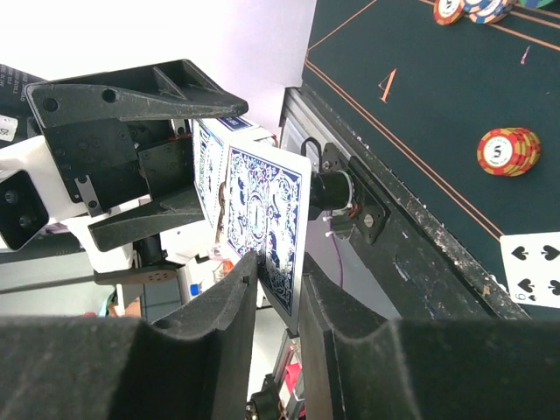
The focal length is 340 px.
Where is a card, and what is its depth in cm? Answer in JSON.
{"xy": [531, 255], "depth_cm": 30.1}
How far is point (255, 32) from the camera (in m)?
0.647
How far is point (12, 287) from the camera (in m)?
2.761
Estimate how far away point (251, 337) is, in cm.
11.5
